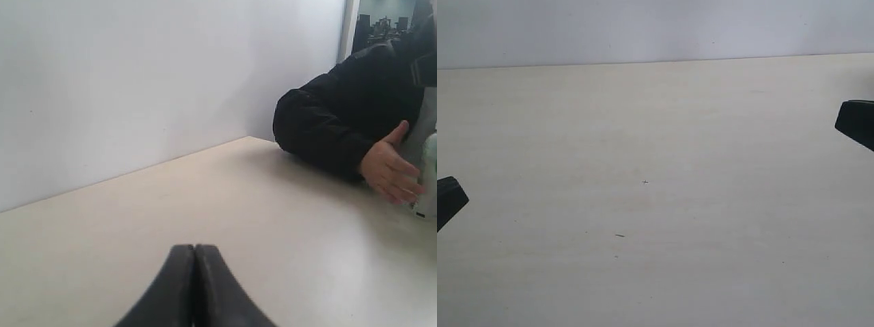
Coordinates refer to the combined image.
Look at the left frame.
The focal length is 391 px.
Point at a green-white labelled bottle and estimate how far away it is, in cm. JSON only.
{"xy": [436, 172], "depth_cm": 59.6}
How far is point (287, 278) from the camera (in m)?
0.491
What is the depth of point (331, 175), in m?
0.822
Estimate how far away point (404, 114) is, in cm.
80.3
